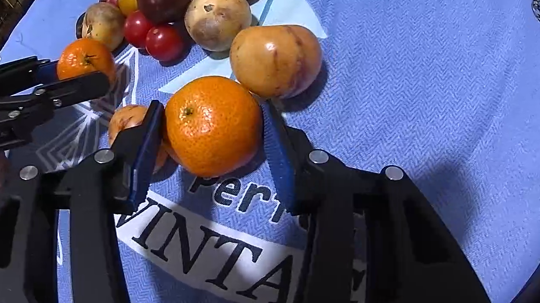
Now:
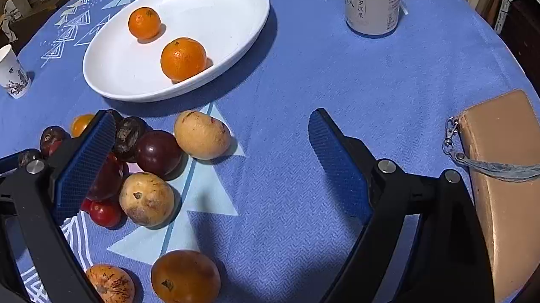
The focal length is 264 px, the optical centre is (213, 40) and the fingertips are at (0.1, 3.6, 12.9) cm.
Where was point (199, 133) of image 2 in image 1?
out of view
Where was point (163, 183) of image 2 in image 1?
out of view
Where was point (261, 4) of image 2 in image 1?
out of view
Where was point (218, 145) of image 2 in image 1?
out of view
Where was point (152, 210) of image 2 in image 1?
[226, 20]
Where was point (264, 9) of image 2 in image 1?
out of view
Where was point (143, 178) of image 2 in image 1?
out of view
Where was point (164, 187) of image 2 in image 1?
out of view
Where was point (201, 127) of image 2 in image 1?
out of view
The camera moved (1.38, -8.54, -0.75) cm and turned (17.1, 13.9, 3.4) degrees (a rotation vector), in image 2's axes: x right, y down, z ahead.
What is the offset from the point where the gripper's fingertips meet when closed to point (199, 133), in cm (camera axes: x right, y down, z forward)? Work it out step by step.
In image 1: out of view, so can't triangulate
Depth by eye ≈ 18.5 cm
Right of the camera ≈ -1.0 cm
Down from the camera ≈ 6.8 cm
Offset = (right, down, depth) - fingertips = (-1.0, 6.8, 18.5) - (0.1, 3.6, 12.9) = (-1.1, 3.2, 5.6) cm
Would the fingertips close on that exact spot? no
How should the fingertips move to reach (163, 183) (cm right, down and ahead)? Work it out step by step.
In image 1: out of view, so can't triangulate
Depth by eye ≈ 17.5 cm
Right of the camera ≈ -3.7 cm
Down from the camera ≈ 10.8 cm
Offset = (right, down, depth) - fingertips = (-3.7, 10.8, 17.5) - (0.1, 3.6, 12.9) = (-3.8, 7.2, 4.6) cm
Would the fingertips close on that exact spot? no
